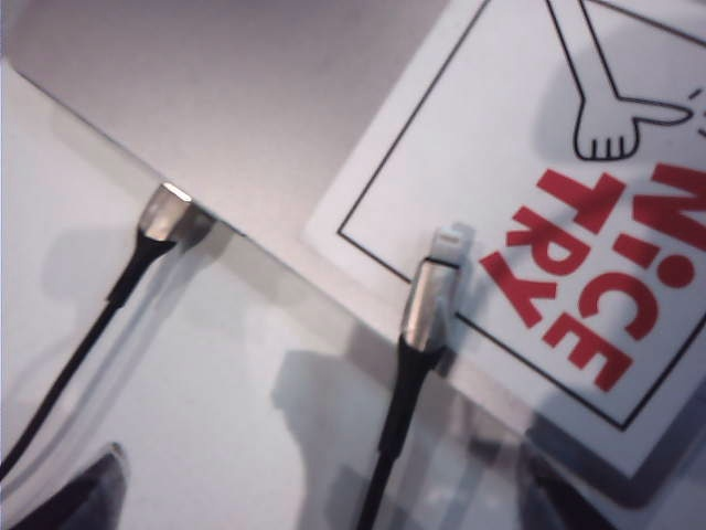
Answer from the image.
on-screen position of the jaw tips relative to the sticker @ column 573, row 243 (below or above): Below.
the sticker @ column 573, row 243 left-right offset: Right: 2 in.
